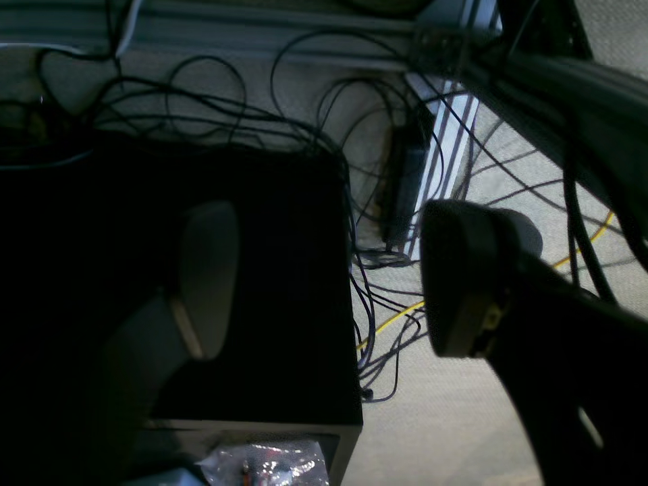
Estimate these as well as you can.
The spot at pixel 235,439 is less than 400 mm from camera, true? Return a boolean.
true
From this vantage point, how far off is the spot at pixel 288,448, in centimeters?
It's about 27.6 cm away.
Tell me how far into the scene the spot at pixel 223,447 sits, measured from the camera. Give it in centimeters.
The depth is 27.7 cm.
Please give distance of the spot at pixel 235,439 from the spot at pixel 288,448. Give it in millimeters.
Best guess: 40 mm.
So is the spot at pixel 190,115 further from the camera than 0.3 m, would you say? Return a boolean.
true
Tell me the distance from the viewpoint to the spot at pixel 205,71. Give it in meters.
Around 0.579 m.
